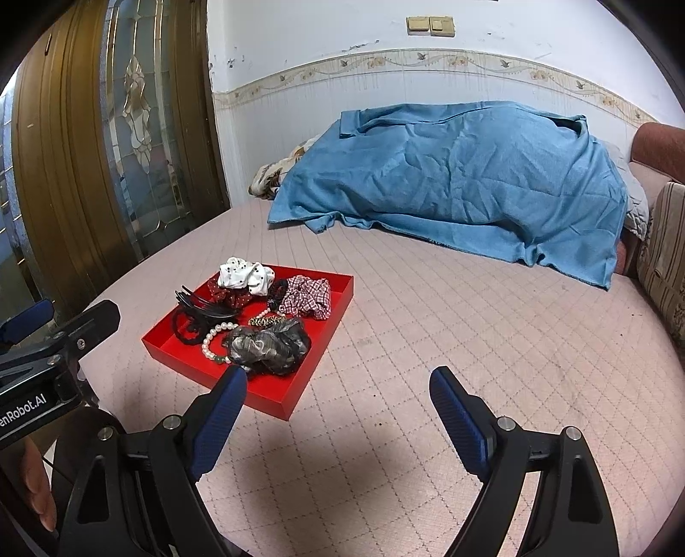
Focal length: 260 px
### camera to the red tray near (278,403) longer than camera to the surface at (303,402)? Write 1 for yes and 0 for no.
0

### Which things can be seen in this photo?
There is a tray of hair accessories, a quilted bed cover, a blue cloth over a heap, cushions, a decorated glass panel, a wall switch and a gripper.

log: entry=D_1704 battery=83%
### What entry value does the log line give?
The log line gives the entry as D_1704.

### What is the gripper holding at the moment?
Nothing; its jaws are open.

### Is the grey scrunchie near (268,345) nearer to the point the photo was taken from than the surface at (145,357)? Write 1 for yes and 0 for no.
1

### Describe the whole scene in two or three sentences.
An open black gripper with blue pads reaches over a bed or couch with a pale pink quilted cover. A shallow red tray on the left holds scrunchies, a beaded loop and other hair accessories. Behind it, a blue cloth is draped over a heap against a white wall with a patterned border, beside a brown-framed decorative glass panel.

